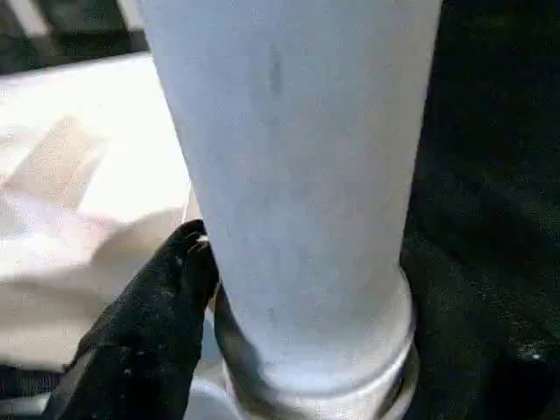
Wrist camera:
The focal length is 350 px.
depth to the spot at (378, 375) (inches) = 3.1
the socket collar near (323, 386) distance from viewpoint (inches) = 3.1
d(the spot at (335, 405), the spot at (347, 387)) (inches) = 0.2
